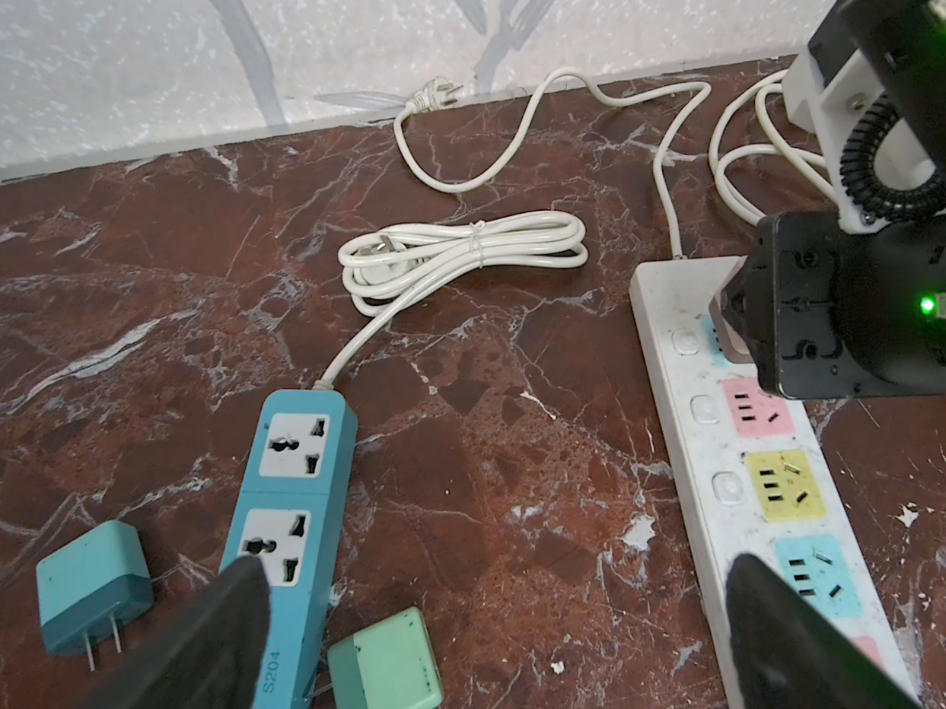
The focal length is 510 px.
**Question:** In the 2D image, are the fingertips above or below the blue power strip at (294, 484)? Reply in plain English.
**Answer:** In the 2D image, the fingertips are below the blue power strip at (294, 484).

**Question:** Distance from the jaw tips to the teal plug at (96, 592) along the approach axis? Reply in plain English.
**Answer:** The teal plug at (96, 592): 10.8 cm.

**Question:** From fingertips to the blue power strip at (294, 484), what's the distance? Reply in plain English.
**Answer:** I'd put it at 22.1 cm.

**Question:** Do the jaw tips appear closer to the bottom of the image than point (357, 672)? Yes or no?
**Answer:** No.

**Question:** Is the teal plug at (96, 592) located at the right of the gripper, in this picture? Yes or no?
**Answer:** no

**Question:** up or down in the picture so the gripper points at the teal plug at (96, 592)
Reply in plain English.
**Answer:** Down from the camera's view.

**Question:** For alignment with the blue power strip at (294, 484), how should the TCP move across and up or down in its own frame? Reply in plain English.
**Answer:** You'd move 10.8 cm to the left and 12.5 cm down.

